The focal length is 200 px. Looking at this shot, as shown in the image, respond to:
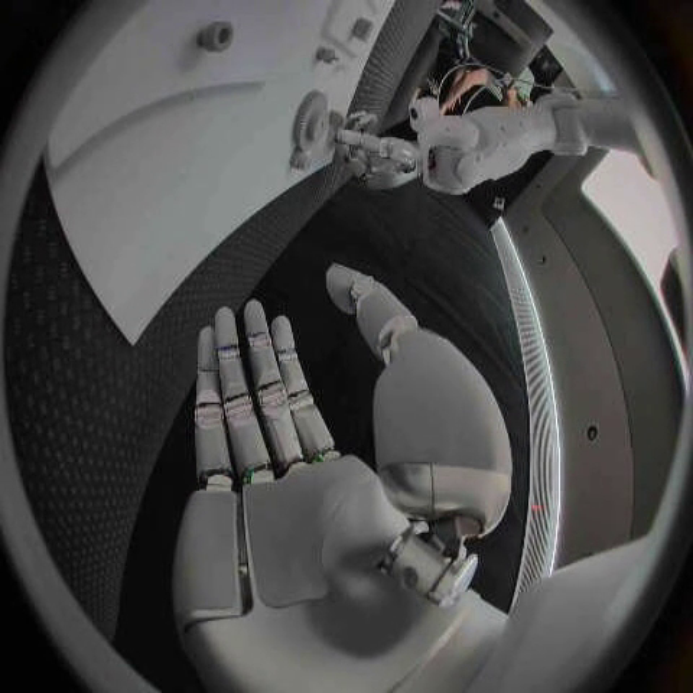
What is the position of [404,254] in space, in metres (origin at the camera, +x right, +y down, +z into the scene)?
(0.405, -0.461, 1.134)

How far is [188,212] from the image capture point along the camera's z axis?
102 millimetres

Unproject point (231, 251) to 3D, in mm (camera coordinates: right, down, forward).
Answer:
(-122, -85, 190)

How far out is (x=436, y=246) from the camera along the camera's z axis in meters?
1.319

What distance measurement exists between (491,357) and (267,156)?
1.525m

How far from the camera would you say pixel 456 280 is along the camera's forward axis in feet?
4.145

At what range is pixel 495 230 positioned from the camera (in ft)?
6.870

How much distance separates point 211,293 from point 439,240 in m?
1.641

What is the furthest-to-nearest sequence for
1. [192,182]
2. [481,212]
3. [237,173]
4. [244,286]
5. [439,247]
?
[481,212] > [439,247] > [244,286] > [237,173] > [192,182]

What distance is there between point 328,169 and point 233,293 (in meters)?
0.286

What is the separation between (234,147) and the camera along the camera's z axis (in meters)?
0.108

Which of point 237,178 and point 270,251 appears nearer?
point 237,178

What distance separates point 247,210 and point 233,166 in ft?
0.178

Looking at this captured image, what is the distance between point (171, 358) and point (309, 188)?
30.9 centimetres

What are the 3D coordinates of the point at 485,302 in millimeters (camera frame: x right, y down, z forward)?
(1205, -292, 1337)

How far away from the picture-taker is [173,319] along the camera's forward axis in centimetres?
14.0

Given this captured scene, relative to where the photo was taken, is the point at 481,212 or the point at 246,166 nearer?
the point at 246,166

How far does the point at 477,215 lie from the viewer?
208.2 centimetres

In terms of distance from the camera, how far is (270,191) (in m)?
0.193

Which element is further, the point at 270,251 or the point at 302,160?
the point at 270,251

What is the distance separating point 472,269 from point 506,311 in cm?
49.9

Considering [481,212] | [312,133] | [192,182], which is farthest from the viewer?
[481,212]

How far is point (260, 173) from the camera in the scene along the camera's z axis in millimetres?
158
